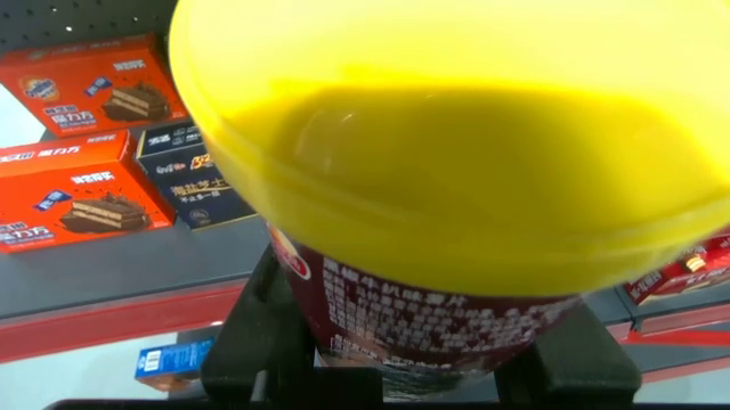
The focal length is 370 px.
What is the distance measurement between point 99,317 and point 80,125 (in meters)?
0.267

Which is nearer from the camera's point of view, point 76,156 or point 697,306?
point 76,156

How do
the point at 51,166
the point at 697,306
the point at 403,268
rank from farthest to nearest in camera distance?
the point at 697,306
the point at 51,166
the point at 403,268

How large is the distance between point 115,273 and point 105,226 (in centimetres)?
5.1

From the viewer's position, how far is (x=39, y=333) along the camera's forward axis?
13.74 inches

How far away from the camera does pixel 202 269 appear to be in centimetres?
36.1

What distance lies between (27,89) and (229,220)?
298 mm

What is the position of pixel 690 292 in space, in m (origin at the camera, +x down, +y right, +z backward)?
(0.152, 0.612, -0.692)

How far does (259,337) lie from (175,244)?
0.349 m

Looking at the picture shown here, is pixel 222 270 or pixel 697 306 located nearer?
pixel 222 270

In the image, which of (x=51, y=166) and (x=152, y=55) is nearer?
(x=51, y=166)

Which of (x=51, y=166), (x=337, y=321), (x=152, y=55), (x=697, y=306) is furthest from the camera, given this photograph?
(x=697, y=306)

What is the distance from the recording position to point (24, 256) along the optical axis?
38.1 cm

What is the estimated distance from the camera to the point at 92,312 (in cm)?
34.8

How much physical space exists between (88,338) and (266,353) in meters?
0.392

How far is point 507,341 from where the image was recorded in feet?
0.187

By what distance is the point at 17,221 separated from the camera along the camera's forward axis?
35.3cm

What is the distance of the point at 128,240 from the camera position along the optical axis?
384 millimetres

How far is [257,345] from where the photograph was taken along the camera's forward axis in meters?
0.071

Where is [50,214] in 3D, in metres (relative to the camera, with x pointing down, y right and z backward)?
(0.004, -0.293, -0.353)

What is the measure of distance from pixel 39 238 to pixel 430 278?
473mm

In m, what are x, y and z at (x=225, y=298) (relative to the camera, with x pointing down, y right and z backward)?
(0.084, -0.130, -0.356)

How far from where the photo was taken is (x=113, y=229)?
0.382m
